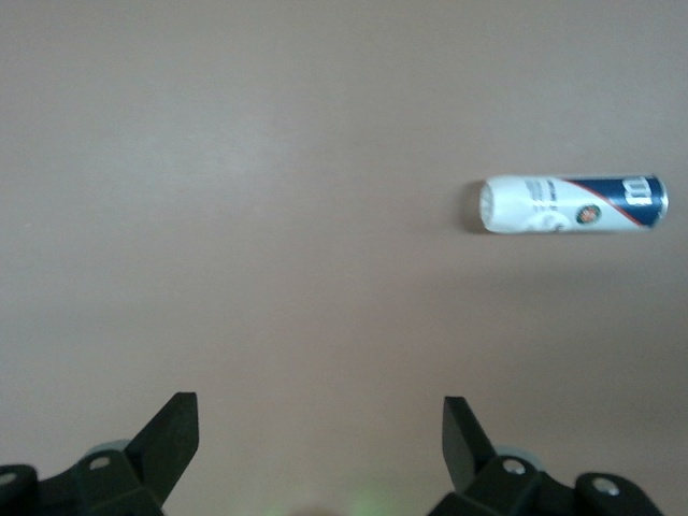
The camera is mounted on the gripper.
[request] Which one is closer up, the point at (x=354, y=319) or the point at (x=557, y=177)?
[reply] the point at (x=557, y=177)
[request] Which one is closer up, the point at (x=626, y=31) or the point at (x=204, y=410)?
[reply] the point at (x=626, y=31)
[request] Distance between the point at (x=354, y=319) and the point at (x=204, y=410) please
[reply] 284 mm
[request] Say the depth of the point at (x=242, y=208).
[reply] 600 mm
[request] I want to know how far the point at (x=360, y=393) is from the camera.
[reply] 650 mm
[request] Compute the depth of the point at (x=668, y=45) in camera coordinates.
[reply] 542 mm
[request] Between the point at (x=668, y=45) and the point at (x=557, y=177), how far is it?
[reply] 229 mm
